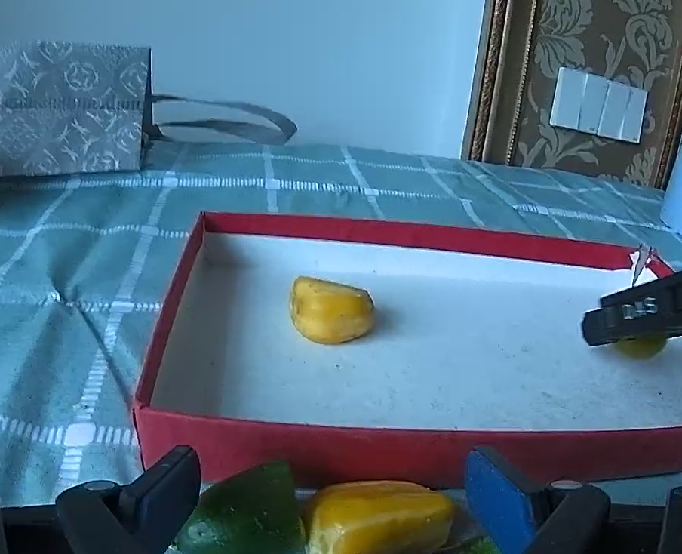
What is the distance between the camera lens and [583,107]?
0.764 metres

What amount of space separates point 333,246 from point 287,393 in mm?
132

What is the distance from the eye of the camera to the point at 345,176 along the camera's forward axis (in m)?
0.549

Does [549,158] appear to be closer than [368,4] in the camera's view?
No

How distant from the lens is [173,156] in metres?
0.551

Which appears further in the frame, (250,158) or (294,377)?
(250,158)

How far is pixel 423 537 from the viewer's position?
6.31 inches

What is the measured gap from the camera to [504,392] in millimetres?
262

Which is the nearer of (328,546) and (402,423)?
(328,546)

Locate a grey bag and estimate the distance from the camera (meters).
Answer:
(38, 108), 0.447 meters

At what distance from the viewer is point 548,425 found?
0.243 m

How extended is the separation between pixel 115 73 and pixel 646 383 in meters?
0.478

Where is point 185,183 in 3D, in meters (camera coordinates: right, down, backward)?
(-0.135, -0.084, -0.479)

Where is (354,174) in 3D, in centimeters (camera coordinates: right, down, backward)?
(1.3, -10.4, -56.8)

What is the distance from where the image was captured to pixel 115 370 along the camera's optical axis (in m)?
0.242

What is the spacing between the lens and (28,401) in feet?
0.695

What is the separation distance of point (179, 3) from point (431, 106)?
0.378 m

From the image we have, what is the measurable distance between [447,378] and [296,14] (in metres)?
0.596

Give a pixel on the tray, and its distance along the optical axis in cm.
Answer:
(296,444), 18.1 cm

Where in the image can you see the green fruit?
(640, 346)
